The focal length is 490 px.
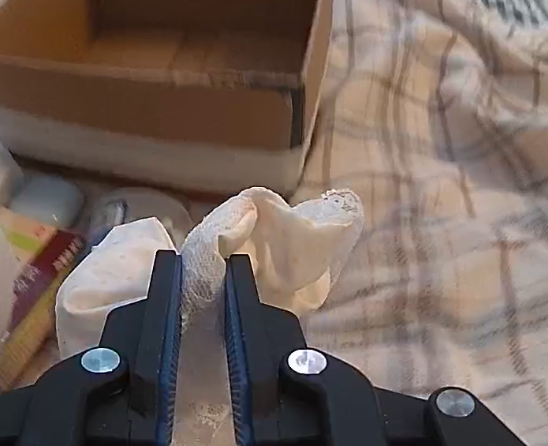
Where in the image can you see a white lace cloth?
[281,235]

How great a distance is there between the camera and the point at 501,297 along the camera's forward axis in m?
0.221

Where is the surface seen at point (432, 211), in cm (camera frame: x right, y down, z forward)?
(9.5, -0.5, 28.2)

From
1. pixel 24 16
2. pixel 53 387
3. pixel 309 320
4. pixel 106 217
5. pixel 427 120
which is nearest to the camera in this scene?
pixel 53 387

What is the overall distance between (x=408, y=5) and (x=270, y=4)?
14.5cm

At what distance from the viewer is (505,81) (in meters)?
0.382

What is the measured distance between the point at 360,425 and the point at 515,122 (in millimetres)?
307

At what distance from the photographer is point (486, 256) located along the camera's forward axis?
0.236 metres

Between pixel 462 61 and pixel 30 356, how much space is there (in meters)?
0.382

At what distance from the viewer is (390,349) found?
0.210m

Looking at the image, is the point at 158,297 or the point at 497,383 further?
the point at 497,383

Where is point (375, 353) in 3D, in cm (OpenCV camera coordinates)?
(4.6, 5.8, 20.9)

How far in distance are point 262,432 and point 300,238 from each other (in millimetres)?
74

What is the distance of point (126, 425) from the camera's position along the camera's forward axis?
6.7 cm

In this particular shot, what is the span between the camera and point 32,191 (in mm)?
304

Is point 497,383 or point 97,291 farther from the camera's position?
point 497,383

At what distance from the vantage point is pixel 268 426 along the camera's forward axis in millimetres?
70

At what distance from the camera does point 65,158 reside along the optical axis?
0.301 meters
